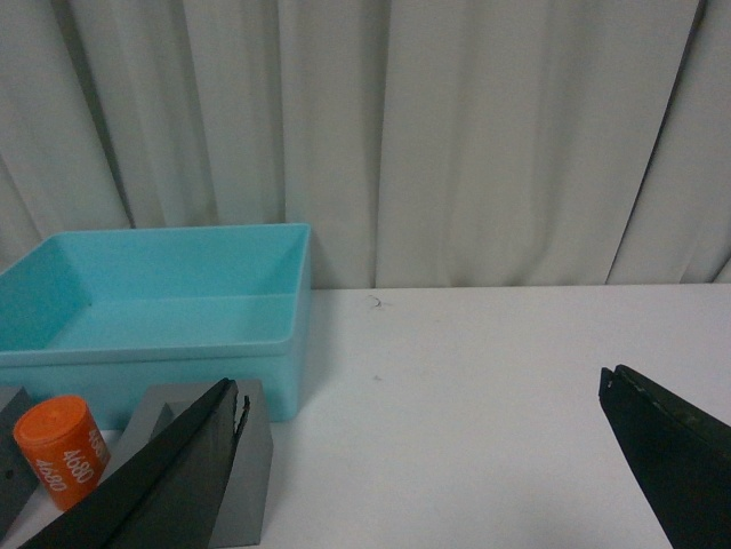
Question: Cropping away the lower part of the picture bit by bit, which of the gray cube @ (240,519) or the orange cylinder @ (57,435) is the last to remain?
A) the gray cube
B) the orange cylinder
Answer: B

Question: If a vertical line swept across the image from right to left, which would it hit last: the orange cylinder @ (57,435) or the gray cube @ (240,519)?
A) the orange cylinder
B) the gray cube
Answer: A

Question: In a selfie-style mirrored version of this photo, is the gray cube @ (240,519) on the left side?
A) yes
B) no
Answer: B

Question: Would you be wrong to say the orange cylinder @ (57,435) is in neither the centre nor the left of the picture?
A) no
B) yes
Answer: B

